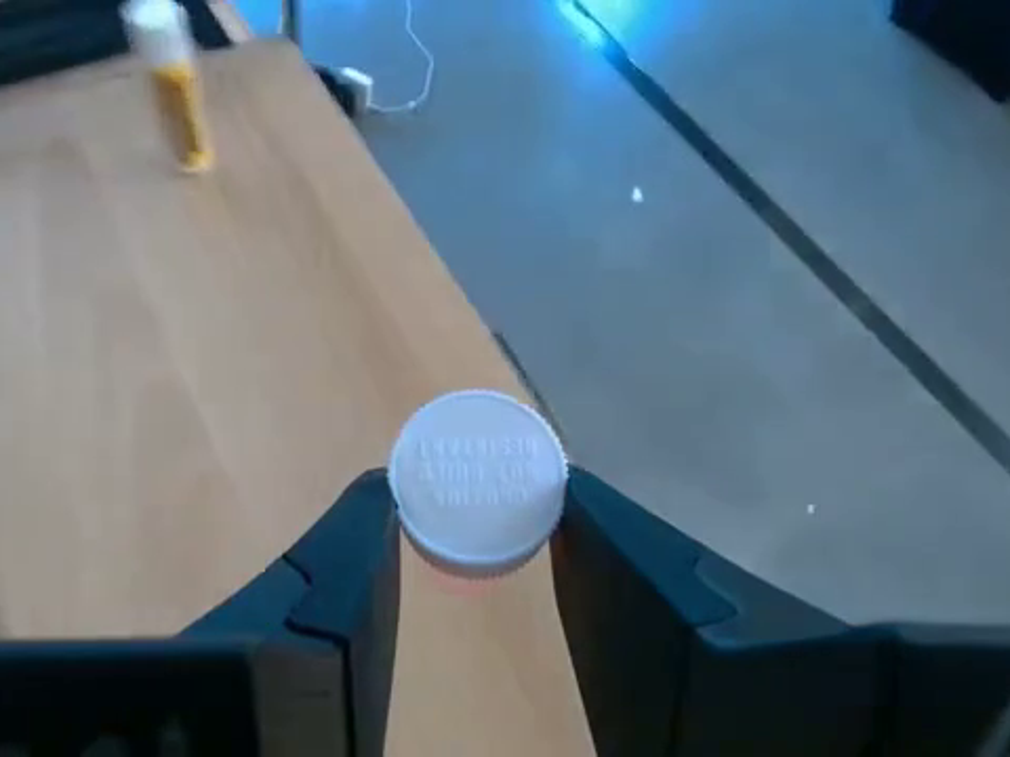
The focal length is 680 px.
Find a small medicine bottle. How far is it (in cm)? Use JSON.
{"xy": [478, 482], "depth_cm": 9.6}
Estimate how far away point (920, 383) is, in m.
1.500
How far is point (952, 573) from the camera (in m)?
1.293
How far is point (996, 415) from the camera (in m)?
1.484
